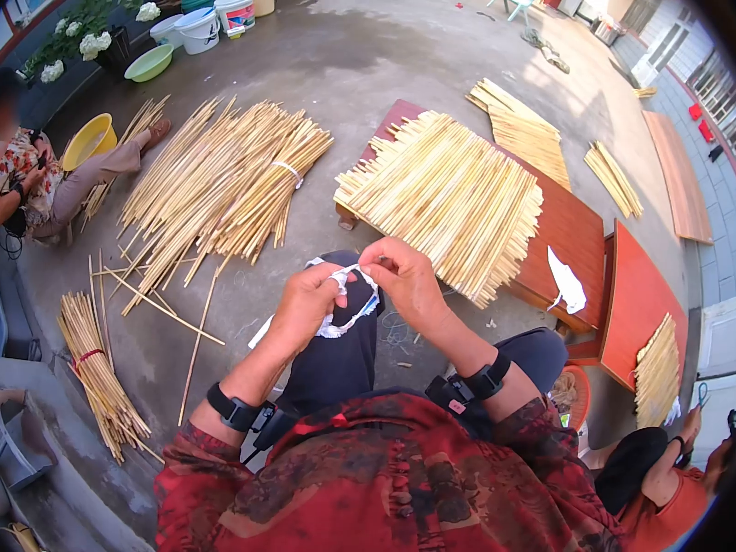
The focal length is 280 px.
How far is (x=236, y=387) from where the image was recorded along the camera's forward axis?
26.3 centimetres

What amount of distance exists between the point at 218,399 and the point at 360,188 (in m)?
0.564

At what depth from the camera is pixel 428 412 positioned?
38.6 cm

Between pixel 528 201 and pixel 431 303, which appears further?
pixel 528 201

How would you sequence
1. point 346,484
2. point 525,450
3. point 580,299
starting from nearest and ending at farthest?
point 346,484
point 525,450
point 580,299

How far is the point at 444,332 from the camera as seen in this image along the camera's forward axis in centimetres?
29.8

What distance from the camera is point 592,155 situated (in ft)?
3.622

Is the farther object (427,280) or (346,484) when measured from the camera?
(427,280)

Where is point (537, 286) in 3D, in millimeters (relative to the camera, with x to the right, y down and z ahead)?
(468, 28, 681)

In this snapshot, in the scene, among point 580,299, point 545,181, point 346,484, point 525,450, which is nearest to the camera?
point 346,484

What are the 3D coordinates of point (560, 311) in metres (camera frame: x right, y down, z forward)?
(0.579, 0.105, 0.702)

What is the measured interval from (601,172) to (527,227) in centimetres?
98.2

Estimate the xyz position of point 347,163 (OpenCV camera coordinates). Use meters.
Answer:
(-0.067, -0.393, 0.934)

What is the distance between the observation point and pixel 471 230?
67.7 cm

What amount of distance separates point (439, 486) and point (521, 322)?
82.3 cm

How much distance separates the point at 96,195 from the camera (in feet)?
2.530

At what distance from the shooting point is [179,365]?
71.0 centimetres

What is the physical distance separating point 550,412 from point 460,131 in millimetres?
790

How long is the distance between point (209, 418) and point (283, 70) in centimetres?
143.9

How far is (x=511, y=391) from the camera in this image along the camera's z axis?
0.918 ft

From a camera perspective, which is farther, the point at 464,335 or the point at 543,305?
the point at 543,305

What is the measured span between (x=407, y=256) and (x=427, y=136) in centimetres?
60.3

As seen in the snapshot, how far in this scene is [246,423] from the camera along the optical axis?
0.267 m
